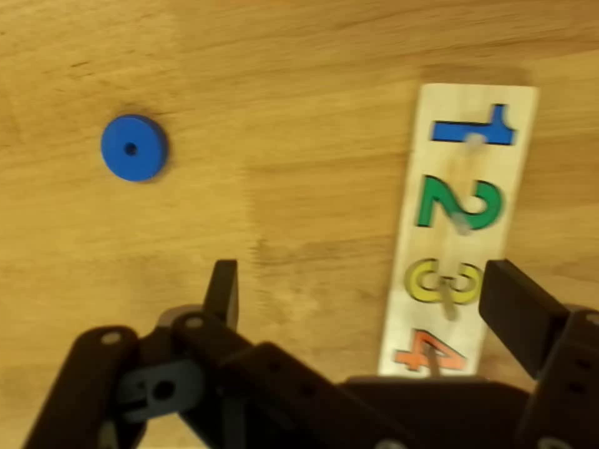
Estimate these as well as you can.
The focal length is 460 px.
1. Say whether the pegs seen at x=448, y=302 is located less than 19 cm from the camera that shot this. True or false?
False
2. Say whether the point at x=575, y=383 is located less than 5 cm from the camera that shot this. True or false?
False
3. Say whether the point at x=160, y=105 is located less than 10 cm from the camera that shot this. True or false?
False
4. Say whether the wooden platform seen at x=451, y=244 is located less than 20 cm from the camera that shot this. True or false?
False
